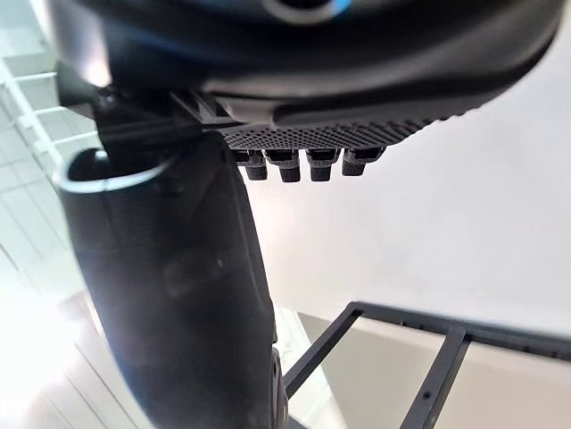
Q1. From this vantage point, how far off is the point at (282, 393)? No need to be exact. Write numbers in words.
A1. Ninety-one millimetres.

Q2. Let me know the depth of the point at (368, 138). No need to be exact. Write numbers in words.
A2. Seventy-one millimetres.

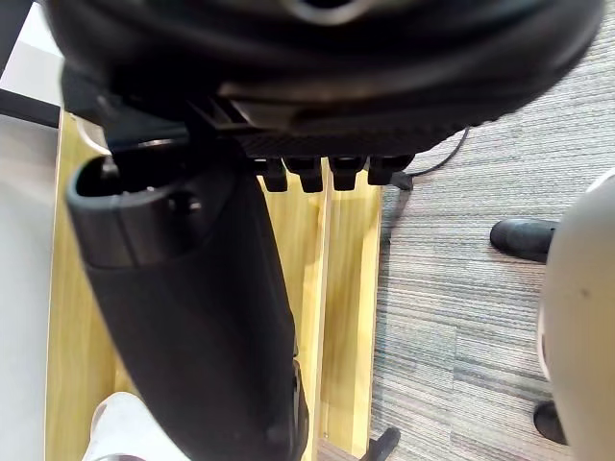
Q3. From this vantage point, how far off is the point at (566, 136)? No need to be exact. Write numbers in words.
A3. Four hundred sixty-three millimetres.

Q4. Let me know the depth of the point at (348, 274). No need to be exact. Write numbers in words.
A4. Five hundred fifty-eight millimetres.

